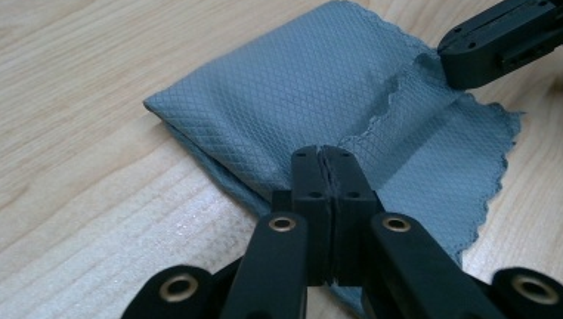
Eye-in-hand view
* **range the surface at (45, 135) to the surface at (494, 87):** 22.0 cm
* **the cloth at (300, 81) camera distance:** 13.6 cm
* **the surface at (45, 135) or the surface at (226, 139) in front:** the surface at (226, 139)
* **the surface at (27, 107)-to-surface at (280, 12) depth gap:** 5.0 cm
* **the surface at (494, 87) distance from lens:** 17.1 cm
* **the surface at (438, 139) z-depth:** 14.4 cm
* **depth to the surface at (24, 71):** 15.3 cm
